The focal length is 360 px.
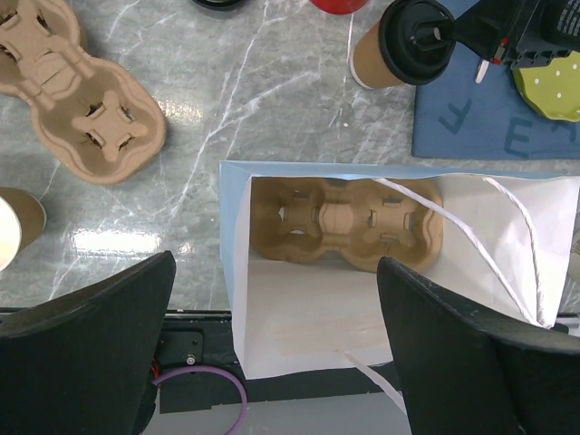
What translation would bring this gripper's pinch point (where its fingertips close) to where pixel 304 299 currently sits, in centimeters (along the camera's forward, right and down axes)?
(14.8, 1.9, 4.9)

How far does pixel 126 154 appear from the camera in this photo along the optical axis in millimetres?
350

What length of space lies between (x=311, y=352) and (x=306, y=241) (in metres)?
0.21

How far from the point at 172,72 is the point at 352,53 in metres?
0.22

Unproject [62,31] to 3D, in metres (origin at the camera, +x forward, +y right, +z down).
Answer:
(0.332, -0.215, -0.179)

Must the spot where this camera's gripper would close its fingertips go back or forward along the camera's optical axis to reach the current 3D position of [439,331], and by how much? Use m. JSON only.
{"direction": "back", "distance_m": 0.061}

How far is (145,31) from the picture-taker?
388 mm

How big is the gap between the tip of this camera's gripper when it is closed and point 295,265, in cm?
24.9

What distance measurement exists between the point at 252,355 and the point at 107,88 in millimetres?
314

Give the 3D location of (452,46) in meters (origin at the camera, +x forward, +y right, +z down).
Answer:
(0.365, 0.171, -0.180)

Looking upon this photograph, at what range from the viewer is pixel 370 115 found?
466mm

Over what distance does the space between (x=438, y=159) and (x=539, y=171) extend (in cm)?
18.7

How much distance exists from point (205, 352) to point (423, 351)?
414 millimetres

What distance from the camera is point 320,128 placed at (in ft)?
1.49

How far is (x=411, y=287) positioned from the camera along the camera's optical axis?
4.24 inches

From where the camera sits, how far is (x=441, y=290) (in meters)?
0.10

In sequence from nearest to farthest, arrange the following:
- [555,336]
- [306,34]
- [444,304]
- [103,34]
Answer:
1. [555,336]
2. [444,304]
3. [103,34]
4. [306,34]

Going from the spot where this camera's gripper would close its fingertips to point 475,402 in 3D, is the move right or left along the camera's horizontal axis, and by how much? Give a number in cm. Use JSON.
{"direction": "right", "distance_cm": 4.4}

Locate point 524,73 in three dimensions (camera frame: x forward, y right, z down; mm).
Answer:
(494, 332, -206)

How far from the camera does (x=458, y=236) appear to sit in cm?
33.0

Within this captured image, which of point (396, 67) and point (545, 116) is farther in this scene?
point (545, 116)

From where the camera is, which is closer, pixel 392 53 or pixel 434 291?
pixel 434 291

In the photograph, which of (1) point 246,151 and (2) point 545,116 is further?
(2) point 545,116

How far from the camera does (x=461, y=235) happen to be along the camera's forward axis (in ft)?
1.06

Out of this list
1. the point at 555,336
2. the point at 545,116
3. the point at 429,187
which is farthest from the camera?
the point at 545,116

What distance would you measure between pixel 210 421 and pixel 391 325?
1.447 feet

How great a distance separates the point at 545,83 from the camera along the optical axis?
1.683 ft
